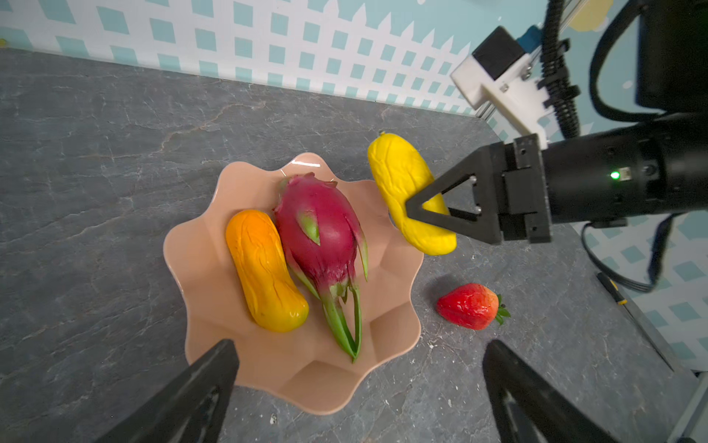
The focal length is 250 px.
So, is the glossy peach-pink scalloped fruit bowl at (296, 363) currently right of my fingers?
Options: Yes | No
No
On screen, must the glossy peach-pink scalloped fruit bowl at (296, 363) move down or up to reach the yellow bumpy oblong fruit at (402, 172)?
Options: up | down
up
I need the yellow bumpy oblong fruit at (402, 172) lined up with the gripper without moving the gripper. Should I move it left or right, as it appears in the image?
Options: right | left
left
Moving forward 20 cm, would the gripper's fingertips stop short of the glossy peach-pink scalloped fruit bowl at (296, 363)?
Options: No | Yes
No
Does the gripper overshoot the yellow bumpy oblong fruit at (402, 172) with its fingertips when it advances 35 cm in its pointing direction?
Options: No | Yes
Yes
